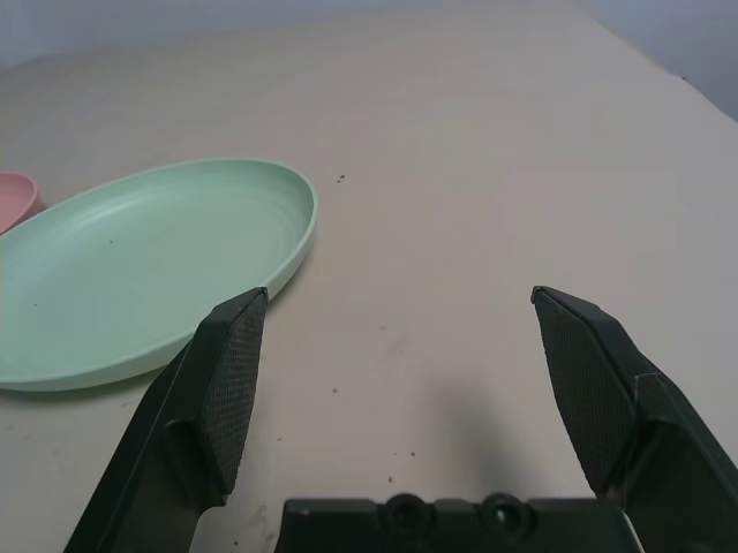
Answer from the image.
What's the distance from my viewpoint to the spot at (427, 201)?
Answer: I'd estimate 10.9 inches.
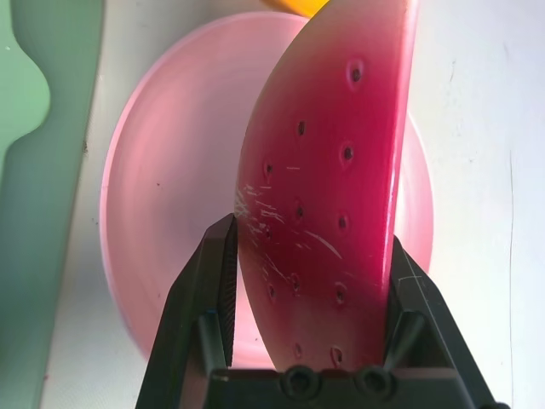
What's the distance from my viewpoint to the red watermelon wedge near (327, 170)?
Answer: I'd estimate 3.3 inches.
